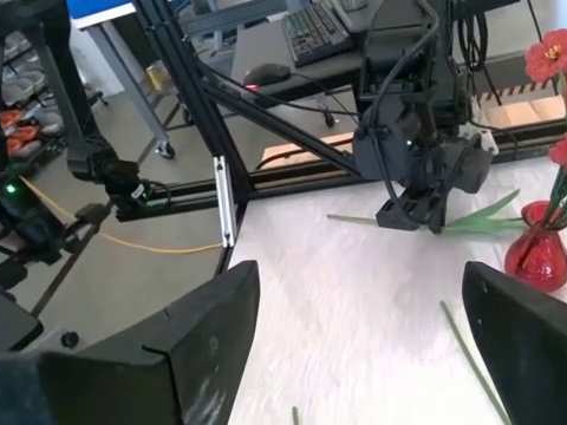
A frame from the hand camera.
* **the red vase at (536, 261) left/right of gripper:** right
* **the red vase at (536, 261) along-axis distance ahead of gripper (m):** 0.283
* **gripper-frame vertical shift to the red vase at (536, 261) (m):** down 0.143
